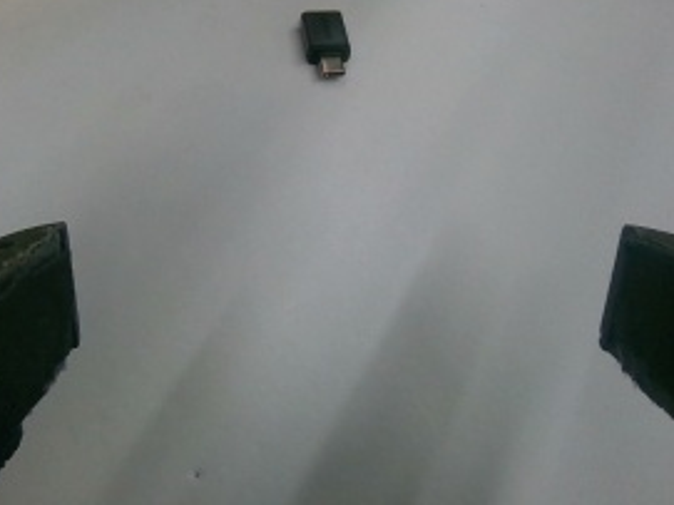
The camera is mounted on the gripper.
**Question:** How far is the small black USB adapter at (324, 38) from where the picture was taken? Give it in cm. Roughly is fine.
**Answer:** 18 cm from the camera.

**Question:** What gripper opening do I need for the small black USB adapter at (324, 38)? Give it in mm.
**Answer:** Probably around 14 mm.

